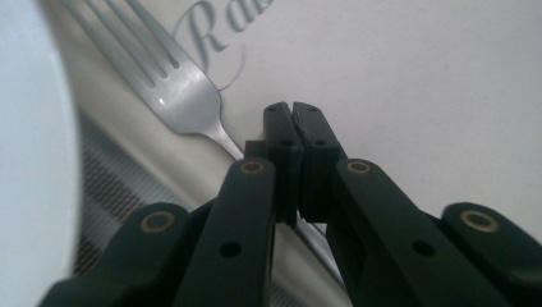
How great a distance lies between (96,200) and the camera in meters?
0.102

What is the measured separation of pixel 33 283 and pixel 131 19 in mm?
92

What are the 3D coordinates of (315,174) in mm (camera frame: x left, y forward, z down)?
(-14, 84, 7)

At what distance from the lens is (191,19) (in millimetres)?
110

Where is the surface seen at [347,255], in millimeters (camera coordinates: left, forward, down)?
(-21, 76, 28)

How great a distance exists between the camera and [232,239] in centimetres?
5.6

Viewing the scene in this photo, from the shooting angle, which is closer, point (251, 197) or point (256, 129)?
point (251, 197)

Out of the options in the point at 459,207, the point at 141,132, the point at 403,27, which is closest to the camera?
the point at 459,207

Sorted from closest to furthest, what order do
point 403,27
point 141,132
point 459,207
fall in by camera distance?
point 459,207, point 141,132, point 403,27

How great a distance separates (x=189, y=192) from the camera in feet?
0.347

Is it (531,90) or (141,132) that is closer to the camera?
(141,132)

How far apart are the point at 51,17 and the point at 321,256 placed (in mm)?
137

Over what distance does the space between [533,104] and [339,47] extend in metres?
0.101

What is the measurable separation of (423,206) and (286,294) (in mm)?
70

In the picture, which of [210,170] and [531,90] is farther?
[531,90]

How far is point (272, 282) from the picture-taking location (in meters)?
0.109

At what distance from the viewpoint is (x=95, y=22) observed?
0.104m

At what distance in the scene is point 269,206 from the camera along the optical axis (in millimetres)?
65

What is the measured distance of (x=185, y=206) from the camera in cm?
10.7

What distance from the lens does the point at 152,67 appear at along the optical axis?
0.106 meters

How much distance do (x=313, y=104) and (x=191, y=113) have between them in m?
0.050

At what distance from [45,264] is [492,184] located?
0.559 feet

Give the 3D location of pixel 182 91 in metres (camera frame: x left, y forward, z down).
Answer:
(0.034, 0.107, -0.024)
